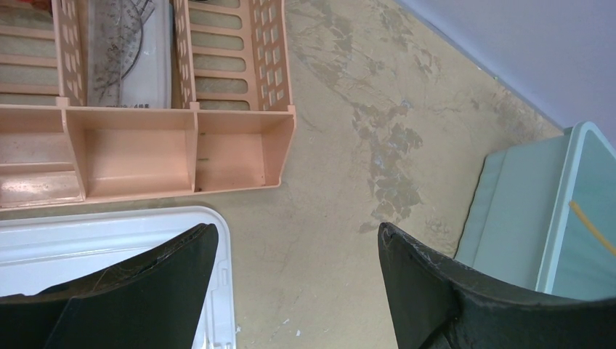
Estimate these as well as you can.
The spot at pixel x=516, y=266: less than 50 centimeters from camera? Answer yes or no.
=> Yes.
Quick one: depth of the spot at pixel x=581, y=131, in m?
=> Looks like 0.393 meters.
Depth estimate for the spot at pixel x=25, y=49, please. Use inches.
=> Approximately 10.1 inches.
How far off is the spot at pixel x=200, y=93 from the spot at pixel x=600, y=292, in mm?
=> Around 619 millimeters.
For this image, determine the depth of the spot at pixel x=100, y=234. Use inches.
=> Roughly 10.3 inches.
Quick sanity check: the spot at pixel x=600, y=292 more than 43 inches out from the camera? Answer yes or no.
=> No.
